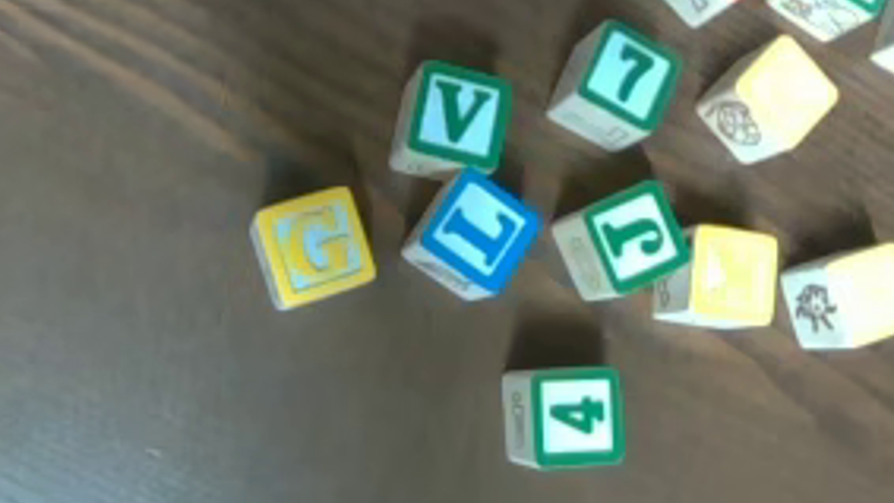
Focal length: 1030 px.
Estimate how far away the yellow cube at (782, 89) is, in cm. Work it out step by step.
True size ~ 4.0 cm
Opposite edges: (725, 141), (814, 61)
Apparent size = sqrt((814 - 725)**2 + (141 - 61)**2) = 120 px
Distance from the camera = focal length * true size / apparent size = 1030 * 4.0 / 120 = 34.3 cm
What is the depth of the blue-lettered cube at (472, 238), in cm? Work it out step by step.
True size ~ 3.5 cm
Opposite edges: (443, 282), (505, 190)
Apparent size = sqrt((505 - 443)**2 + (282 - 190)**2) = 111 px
Distance from the camera = focal length * true size / apparent size = 1030 * 3.5 / 111 = 32.5 cm
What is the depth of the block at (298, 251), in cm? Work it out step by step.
True size ~ 3.2 cm
Opposite edges: (259, 265), (361, 231)
Apparent size = sqrt((361 - 259)**2 + (265 - 231)**2) = 108 px
Distance from the camera = focal length * true size / apparent size = 1030 * 3.2 / 108 = 30.5 cm
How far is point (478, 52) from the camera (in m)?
0.36
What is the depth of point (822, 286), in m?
0.35
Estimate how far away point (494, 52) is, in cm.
36.2
